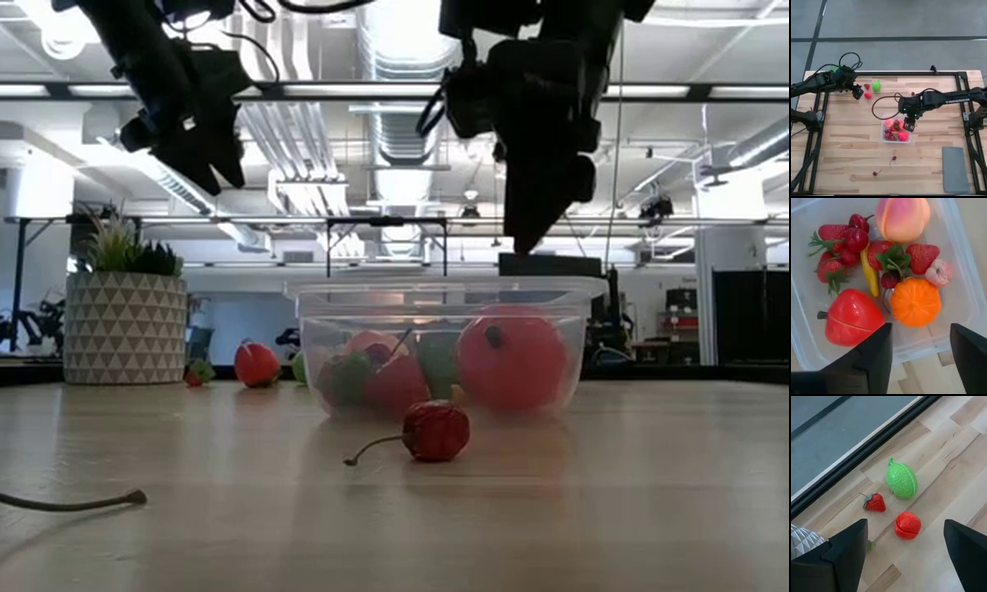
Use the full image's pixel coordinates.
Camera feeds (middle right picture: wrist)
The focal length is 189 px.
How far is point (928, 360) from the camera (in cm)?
22.3
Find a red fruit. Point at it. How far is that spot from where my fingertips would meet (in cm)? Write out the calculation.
Where the fingertips would meet: pixel (927, 331), depth ≈ 10.9 cm
Red fruit: pixel (853, 318), depth ≈ 17.6 cm
Ahead = object depth - fingertip depth = 17.6 - 10.9 = 6.7 cm
Right of the fingertips ≈ -6.3 cm
Down from the fingertips ≈ -0.1 cm
Total distance = √(ahead² + right² + down²) = √(6.7² + (-6.3)² + (-0.1)²) = 9.2 cm
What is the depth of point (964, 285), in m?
0.212
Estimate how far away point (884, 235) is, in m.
0.184
